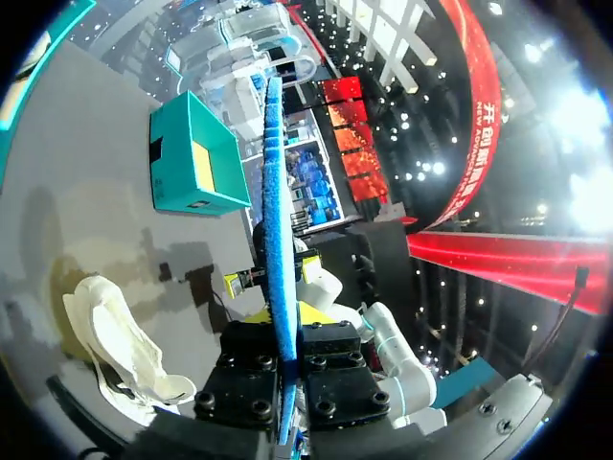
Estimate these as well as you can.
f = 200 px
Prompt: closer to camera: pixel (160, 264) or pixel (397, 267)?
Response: pixel (160, 264)

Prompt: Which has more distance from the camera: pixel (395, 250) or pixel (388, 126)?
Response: pixel (388, 126)

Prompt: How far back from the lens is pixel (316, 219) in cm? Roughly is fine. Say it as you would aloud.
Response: six hundred fifty-seven centimetres

